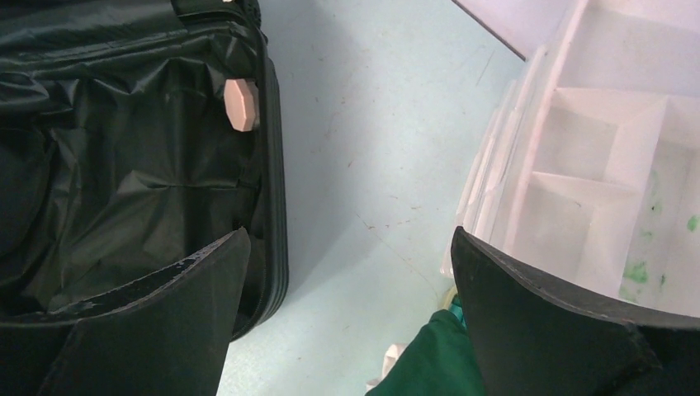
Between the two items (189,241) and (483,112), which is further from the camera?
(483,112)

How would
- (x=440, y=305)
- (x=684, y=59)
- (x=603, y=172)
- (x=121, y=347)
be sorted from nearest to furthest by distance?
(x=121, y=347), (x=603, y=172), (x=684, y=59), (x=440, y=305)

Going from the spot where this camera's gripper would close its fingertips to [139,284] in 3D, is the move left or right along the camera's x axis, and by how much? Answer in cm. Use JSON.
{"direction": "left", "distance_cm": 5.3}

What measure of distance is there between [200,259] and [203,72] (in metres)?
0.447

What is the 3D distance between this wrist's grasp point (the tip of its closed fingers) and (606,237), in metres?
0.157

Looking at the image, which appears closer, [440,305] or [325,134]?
[440,305]

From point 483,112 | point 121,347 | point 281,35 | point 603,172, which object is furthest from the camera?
point 281,35

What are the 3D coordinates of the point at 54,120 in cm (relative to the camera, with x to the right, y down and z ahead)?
(-41.8, -11.0, 49.4)

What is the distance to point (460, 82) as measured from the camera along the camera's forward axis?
0.486m

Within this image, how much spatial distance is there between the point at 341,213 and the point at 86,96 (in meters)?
0.387

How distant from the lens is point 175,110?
46.2 cm

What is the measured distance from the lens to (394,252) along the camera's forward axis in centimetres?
44.4

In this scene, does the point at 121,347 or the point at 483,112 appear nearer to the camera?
the point at 121,347

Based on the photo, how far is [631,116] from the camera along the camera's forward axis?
0.223 meters

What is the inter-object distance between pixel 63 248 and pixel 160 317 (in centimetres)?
47.0

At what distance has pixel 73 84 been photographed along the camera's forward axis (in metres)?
0.486

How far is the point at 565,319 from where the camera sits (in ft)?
0.229

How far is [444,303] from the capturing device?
0.417 metres

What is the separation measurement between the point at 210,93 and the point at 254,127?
9.2 cm

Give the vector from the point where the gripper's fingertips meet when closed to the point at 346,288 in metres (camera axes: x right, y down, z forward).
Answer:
(-0.007, 0.094, 0.290)

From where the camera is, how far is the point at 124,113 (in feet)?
1.606

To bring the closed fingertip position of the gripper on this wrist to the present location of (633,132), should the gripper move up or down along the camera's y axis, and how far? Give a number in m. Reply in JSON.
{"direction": "up", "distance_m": 0.058}

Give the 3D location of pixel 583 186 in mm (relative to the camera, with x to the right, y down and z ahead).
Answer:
(140, -7, 214)

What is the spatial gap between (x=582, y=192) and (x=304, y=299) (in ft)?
1.075

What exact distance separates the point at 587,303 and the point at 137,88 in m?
0.565

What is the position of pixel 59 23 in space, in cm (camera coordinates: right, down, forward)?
(-34.6, -20.6, 41.6)

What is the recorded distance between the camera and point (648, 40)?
0.249 m
